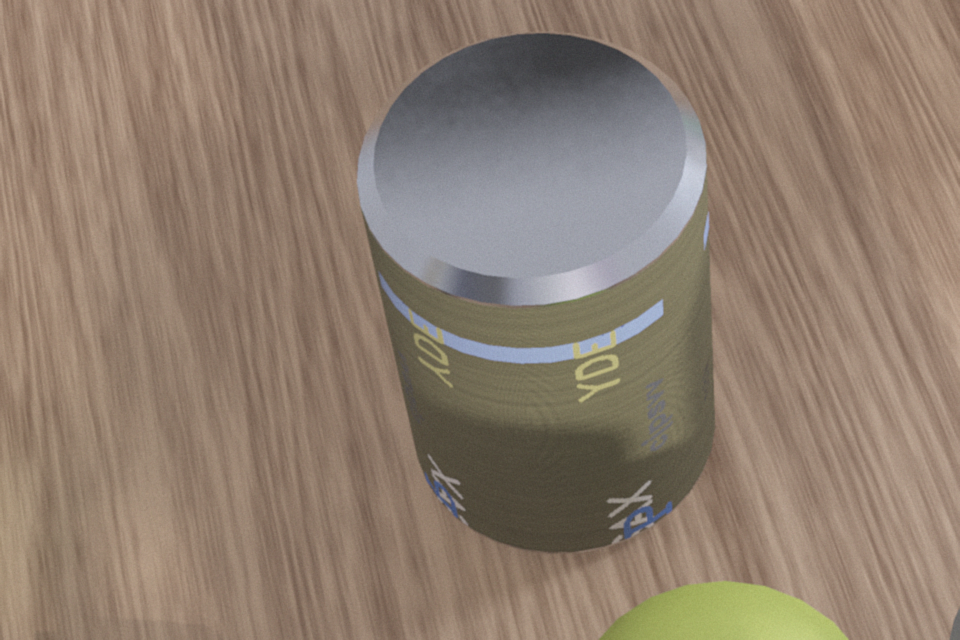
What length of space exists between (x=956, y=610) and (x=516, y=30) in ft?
0.700

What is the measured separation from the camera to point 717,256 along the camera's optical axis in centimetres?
61.4

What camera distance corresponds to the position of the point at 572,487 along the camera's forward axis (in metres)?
0.539

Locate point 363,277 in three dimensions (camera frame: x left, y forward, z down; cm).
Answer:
(3.0, 62.2, -1.1)

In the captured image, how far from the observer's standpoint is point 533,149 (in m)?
0.499

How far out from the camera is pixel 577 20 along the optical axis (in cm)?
66.6

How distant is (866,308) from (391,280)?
0.153 m

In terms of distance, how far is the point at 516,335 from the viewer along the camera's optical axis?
0.490m

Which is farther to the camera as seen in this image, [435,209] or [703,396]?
[703,396]

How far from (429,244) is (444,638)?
11.5 cm

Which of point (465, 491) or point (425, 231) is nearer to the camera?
point (425, 231)

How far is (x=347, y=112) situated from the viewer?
655 millimetres

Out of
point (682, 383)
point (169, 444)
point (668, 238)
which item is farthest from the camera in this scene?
point (169, 444)

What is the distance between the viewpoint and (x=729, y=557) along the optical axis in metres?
0.563

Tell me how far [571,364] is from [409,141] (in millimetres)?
58

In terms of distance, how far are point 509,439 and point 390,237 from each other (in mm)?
60

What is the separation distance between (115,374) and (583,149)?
0.557ft

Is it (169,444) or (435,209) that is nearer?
(435,209)

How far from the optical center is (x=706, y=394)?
0.552 m

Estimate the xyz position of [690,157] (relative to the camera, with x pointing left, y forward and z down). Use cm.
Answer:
(-4.4, 49.4, -3.4)

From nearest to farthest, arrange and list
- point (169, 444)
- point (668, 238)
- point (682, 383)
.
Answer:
point (668, 238), point (682, 383), point (169, 444)

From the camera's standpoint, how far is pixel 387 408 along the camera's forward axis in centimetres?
59.7

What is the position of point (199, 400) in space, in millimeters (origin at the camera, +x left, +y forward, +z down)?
(71, 604, 20)
